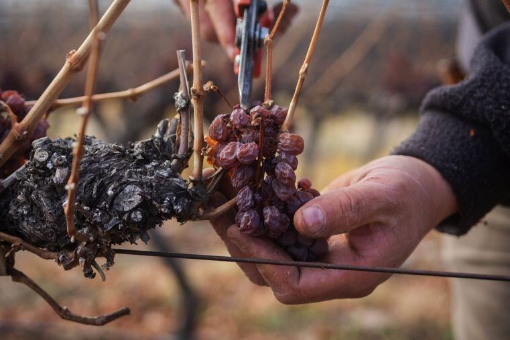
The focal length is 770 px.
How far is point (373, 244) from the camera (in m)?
0.511
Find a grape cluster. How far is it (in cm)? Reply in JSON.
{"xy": [264, 175], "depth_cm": 47.5}
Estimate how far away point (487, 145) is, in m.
0.585
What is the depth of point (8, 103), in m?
0.495
